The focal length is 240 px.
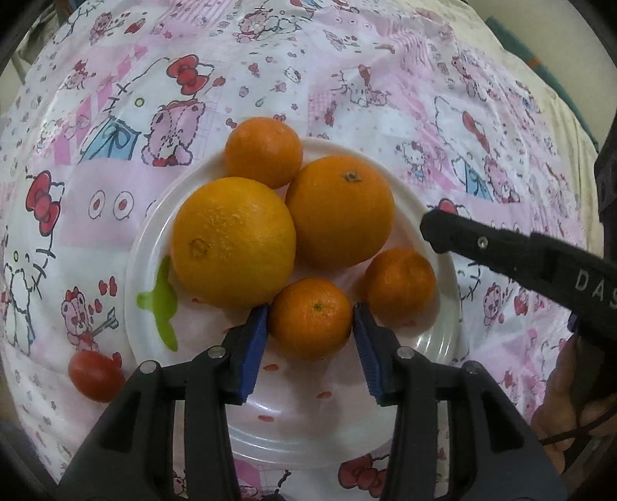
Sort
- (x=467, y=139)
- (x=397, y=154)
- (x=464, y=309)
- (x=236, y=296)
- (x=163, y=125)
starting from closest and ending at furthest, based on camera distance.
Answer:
(x=236, y=296) < (x=163, y=125) < (x=464, y=309) < (x=397, y=154) < (x=467, y=139)

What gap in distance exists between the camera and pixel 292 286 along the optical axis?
4.57 inches

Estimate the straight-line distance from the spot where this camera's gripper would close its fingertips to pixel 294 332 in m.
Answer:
0.03

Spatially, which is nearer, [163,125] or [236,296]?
[236,296]

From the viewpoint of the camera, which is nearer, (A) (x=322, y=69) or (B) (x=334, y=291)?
(B) (x=334, y=291)

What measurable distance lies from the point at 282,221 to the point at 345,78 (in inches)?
6.76

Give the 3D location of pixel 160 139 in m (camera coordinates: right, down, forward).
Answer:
(-0.103, -0.075, 0.128)

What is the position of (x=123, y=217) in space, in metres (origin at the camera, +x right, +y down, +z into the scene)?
(-0.111, -0.018, 0.109)

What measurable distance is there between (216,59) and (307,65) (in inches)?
3.39

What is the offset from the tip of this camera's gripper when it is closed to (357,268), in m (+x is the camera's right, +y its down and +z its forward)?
(0.031, -0.021, 0.021)

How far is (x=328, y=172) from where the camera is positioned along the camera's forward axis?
112 mm

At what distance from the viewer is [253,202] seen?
0.09m

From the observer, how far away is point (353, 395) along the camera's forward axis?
124 mm

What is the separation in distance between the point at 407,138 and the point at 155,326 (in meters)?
0.23

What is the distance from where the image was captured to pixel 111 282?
0.336 ft

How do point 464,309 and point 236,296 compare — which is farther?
point 464,309

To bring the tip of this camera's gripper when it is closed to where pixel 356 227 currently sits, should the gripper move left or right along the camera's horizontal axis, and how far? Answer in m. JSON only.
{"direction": "right", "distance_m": 0.023}

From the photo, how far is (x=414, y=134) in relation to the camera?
18.7cm

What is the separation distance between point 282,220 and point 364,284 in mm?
68

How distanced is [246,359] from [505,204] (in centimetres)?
27.8

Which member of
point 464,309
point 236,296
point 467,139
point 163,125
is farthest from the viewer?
point 467,139

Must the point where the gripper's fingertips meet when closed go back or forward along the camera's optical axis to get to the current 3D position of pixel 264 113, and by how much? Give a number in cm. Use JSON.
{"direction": "forward", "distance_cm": 2.1}

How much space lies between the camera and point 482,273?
0.16 metres

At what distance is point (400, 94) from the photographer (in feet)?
0.67

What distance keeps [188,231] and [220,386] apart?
0.200ft

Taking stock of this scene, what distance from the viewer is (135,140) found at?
12.0 centimetres

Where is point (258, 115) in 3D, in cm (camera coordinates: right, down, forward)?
(-3.7, -9.5, 15.0)
